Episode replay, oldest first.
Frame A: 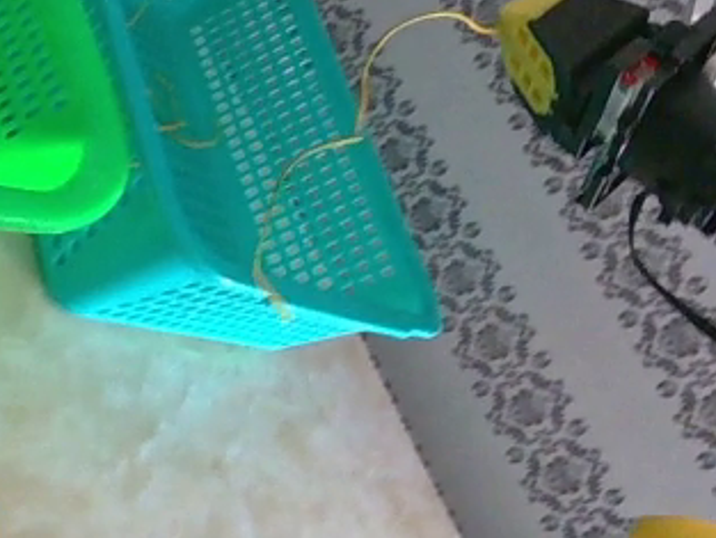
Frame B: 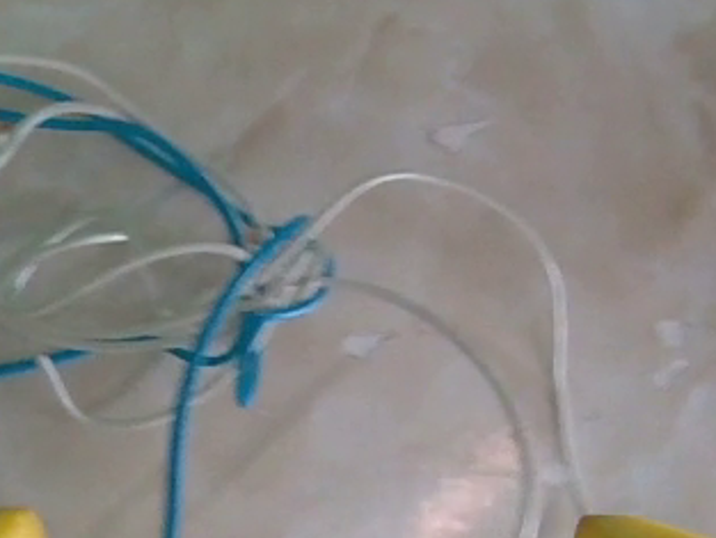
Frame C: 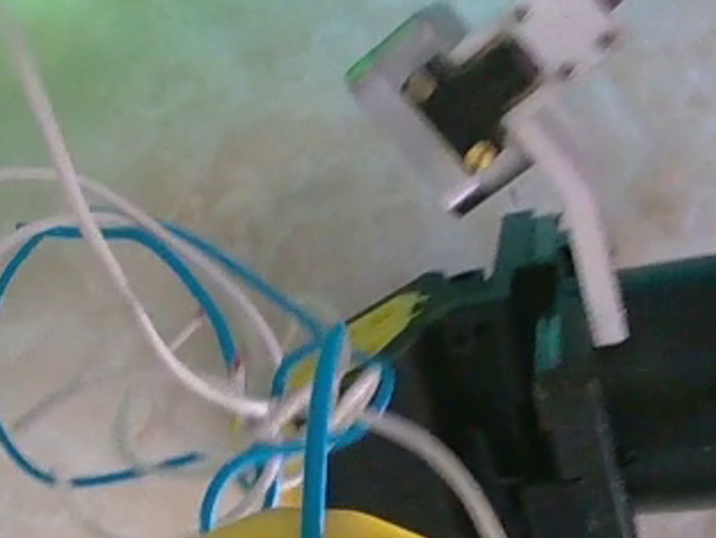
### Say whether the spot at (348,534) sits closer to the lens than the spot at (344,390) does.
yes

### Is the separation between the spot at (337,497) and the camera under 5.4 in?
no

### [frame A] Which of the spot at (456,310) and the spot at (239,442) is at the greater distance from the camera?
the spot at (456,310)

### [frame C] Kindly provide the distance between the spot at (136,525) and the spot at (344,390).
3.3 in

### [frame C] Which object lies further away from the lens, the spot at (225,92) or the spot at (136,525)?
the spot at (225,92)

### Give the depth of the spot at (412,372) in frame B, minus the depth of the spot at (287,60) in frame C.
-4.9 in

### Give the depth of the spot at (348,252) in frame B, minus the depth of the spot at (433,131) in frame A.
-22.7 in

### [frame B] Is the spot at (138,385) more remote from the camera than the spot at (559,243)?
no

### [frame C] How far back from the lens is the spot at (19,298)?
9.8 in

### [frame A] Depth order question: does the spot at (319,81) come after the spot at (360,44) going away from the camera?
no

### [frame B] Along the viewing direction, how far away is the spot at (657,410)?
8.5 in

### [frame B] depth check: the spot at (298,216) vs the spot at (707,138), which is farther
the spot at (707,138)

